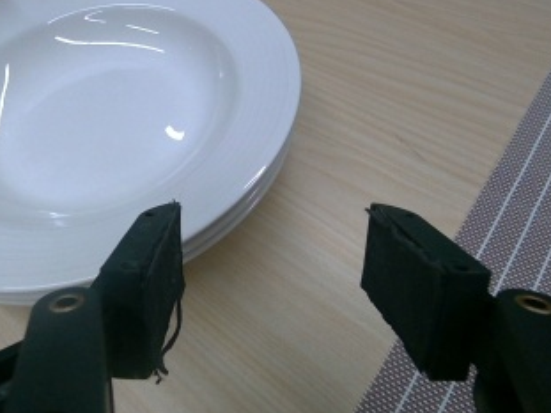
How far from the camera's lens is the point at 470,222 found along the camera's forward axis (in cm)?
20.2

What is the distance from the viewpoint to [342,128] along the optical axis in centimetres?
23.6

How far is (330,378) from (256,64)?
0.511 feet

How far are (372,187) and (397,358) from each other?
8.8 centimetres

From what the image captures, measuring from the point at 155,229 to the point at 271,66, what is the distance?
0.145 meters

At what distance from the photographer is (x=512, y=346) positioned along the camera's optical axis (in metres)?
0.061

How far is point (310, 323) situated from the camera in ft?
0.564

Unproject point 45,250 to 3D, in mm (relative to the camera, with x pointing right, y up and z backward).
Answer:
(-93, -18, -147)

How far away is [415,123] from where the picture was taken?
240 mm

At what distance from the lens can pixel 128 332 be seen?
6.7cm

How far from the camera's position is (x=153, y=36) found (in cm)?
23.5

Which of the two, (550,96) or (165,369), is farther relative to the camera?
(550,96)

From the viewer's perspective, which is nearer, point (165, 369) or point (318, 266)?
point (165, 369)

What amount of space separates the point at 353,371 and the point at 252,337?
4.4 cm

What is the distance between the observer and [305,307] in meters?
0.176

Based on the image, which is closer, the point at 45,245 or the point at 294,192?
the point at 45,245

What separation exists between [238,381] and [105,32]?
219 millimetres

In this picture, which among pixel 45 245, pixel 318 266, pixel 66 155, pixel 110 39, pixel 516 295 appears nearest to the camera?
pixel 516 295

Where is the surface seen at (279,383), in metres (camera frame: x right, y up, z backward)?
(0.001, -0.072, -0.158)

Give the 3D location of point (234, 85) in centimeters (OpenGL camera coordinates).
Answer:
(-2.2, 6.4, -20.4)

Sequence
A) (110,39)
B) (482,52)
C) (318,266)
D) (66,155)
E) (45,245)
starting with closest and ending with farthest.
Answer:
(45,245), (318,266), (66,155), (110,39), (482,52)

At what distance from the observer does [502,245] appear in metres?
0.195
